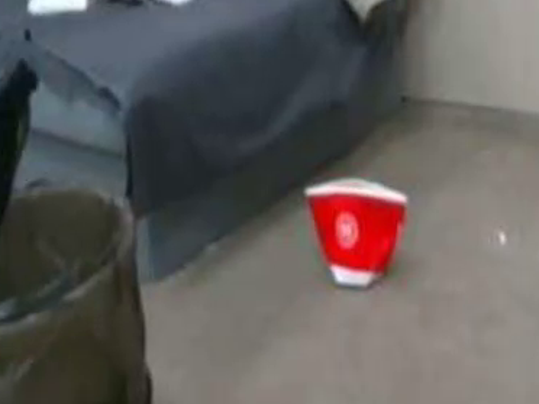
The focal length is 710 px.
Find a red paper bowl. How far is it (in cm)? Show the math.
Location: (360, 215)
Endpoints: (320, 241), (404, 218)
Size in the image = sqrt((404 - 320)**2 + (241 - 218)**2) = 87 px
True size ~ 12.5 cm
Distance = focal length * true size / size in the image = 710 * 12.5 / 87 = 102.0 cm
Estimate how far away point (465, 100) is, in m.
1.530
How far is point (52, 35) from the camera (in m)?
1.176
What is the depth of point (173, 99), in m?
1.026
